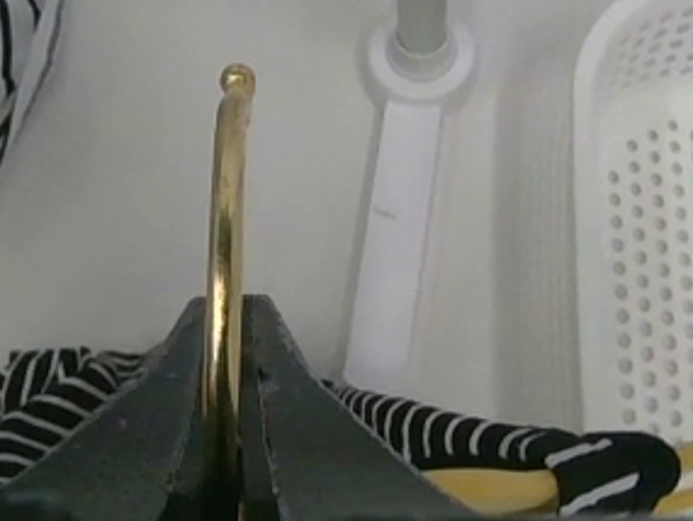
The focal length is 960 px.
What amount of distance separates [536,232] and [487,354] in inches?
2.70

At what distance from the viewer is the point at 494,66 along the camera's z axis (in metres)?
0.524

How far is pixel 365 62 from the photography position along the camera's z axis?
1.681 ft

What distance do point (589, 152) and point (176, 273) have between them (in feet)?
0.692

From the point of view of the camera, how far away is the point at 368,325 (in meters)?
0.465

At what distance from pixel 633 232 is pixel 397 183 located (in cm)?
12.2

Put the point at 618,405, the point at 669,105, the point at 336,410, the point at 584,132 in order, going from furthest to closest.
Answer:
the point at 669,105 → the point at 618,405 → the point at 584,132 → the point at 336,410

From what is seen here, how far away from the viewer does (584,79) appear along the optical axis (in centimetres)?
42.7

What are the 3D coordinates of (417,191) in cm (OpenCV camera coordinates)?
(3.5, -3.6, 48.4)

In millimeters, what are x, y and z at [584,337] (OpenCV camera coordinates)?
(95, 30, 397)

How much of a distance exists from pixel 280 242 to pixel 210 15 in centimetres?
14.0

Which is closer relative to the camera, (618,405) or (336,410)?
(336,410)

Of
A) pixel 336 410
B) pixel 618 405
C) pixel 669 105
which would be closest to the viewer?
pixel 336 410

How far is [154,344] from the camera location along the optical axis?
47.9 cm

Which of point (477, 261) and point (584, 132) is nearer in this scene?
point (584, 132)

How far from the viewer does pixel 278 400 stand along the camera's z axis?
10.1cm

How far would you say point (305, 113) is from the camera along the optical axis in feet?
1.687

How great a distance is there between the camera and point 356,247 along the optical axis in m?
0.495

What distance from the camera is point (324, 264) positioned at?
1.615 ft

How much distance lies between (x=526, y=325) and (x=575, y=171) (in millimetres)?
100

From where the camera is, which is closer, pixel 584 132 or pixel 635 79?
pixel 584 132

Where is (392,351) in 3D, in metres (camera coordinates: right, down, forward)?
(0.021, 0.042, 0.462)
